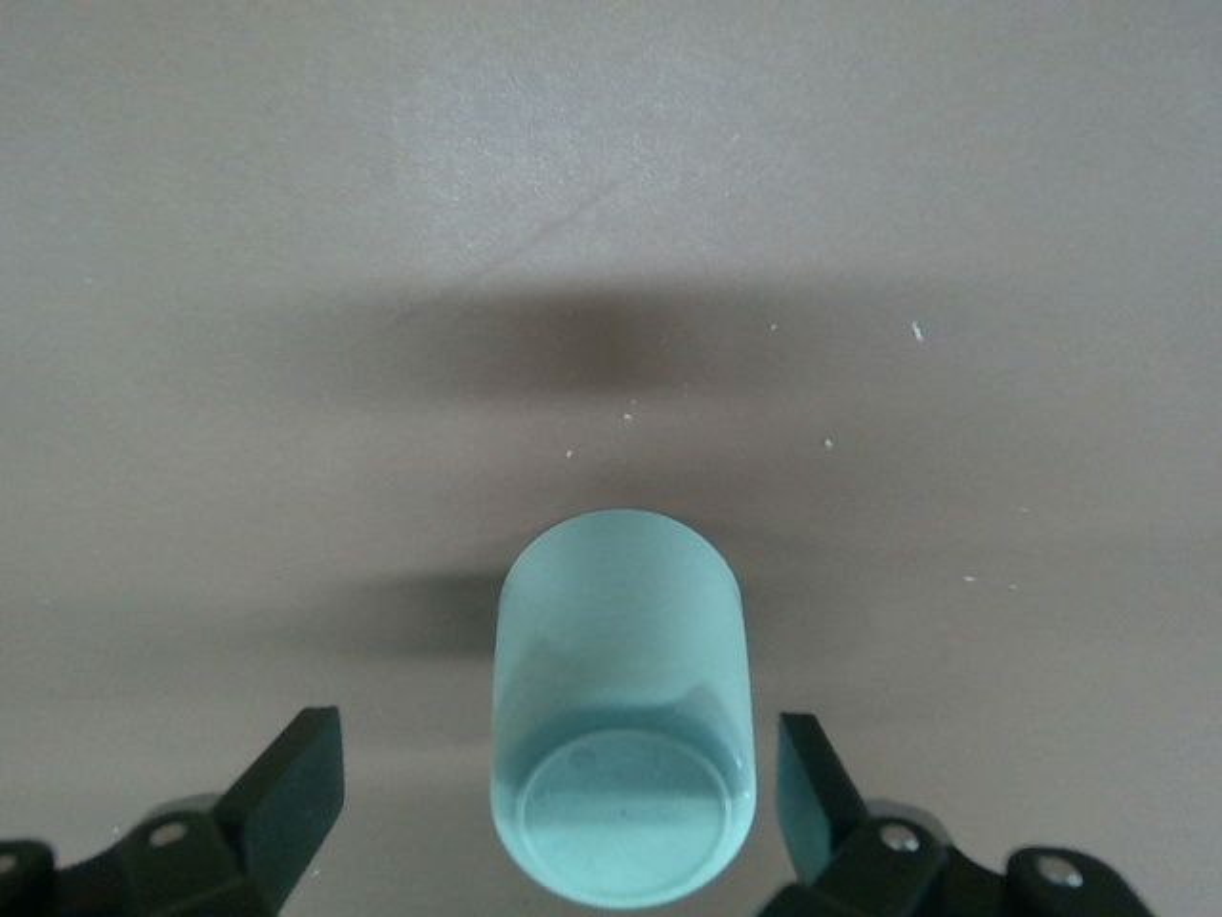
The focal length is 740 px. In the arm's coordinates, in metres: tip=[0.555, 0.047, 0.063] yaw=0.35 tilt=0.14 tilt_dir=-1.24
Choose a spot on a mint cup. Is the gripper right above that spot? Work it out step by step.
Mint cup: pixel (621, 709)
Going straight down, the gripper lands at: (567, 730)
Gap right in the picture ≈ 0.012 m
Gap up in the picture ≈ 0.014 m
Picture right, in the arm's axes = (cos(yaw), sin(yaw)) = (cos(0.35), sin(0.35)) = (0.939, 0.343)
Picture up, in the arm's axes = (-sin(yaw), cos(yaw)) = (-0.343, 0.939)
Move = gap right × picture right + gap up × picture up = 0.012 × (0.939, 0.343) + 0.014 × (-0.343, 0.939) = (0.006, 0.017) m
Goal = tip + move = (0.555, 0.047) + (0.006, 0.017) = (0.561, 0.064) m
Length of the move = √(0.006² + 0.017²) = 0.018 m
Lined up (within 0.02 m)? 0.018 < 0.02, so yes
